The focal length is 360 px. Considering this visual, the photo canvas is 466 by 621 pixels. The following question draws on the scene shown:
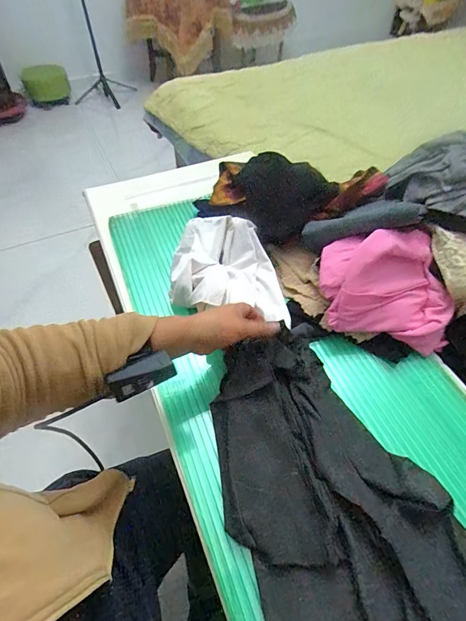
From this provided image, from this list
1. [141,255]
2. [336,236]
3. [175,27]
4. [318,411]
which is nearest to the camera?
[318,411]

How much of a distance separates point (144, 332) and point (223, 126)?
3.012ft

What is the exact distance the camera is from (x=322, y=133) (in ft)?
3.459

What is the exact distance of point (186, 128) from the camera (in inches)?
45.96

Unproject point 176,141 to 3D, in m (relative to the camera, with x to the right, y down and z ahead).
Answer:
(-0.192, -0.571, 1.211)

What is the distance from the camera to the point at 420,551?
391 mm

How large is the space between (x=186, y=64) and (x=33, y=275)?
161.5 cm

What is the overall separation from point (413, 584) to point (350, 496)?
97 millimetres

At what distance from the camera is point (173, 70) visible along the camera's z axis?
7.433ft

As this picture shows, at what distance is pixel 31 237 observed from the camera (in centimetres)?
152.6

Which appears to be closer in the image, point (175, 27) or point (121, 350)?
point (121, 350)

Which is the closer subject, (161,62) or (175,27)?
(175,27)

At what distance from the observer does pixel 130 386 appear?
383mm

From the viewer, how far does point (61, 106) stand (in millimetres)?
1908

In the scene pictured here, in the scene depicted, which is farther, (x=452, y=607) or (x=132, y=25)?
(x=132, y=25)

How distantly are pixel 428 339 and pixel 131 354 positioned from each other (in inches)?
17.21

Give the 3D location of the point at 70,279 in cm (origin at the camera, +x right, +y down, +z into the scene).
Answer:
(-76.1, -14.5, 167.5)

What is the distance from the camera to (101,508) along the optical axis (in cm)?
43.5

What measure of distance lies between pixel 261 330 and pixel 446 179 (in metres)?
0.353

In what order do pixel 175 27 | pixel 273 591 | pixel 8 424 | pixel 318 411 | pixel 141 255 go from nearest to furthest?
pixel 8 424 → pixel 273 591 → pixel 318 411 → pixel 141 255 → pixel 175 27

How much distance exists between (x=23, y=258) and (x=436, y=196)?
5.126 feet

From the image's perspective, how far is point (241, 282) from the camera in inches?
23.95

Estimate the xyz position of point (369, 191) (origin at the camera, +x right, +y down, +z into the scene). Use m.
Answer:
(0.248, -0.216, 0.650)
